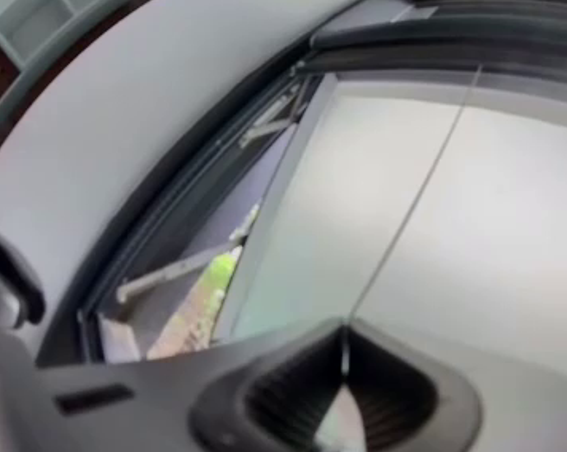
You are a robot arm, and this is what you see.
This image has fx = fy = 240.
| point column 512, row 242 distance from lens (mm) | 250 |
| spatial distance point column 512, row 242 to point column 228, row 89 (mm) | 625 |
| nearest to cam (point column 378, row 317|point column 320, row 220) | point column 378, row 317 |
